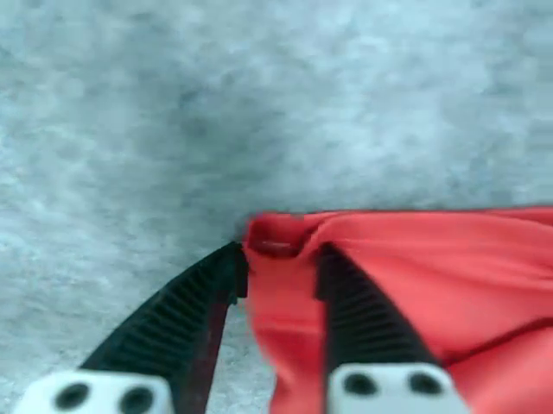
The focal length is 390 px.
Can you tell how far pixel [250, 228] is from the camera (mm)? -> I'd estimate 138mm.
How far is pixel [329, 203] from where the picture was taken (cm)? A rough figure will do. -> 13cm, roughly.
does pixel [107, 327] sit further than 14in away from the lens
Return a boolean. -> False
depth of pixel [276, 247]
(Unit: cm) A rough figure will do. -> Maybe 14cm.
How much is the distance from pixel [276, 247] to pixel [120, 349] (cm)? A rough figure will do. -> My estimate is 6cm.
